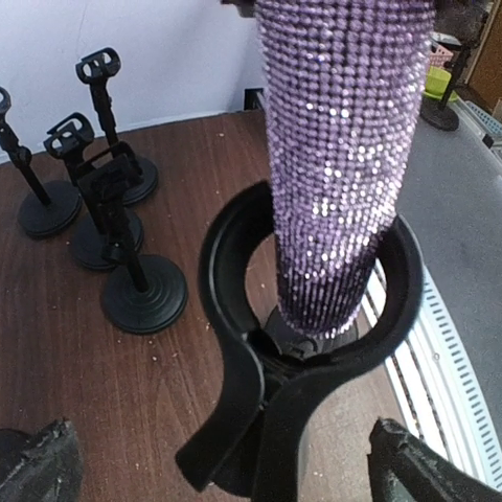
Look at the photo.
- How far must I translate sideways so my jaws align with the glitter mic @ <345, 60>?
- 2.1 centimetres to the right
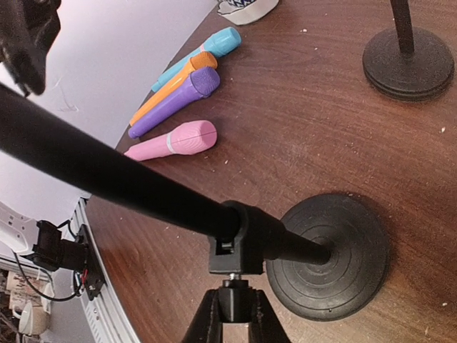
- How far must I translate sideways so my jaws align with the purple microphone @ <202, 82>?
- 4.9 centimetres to the left
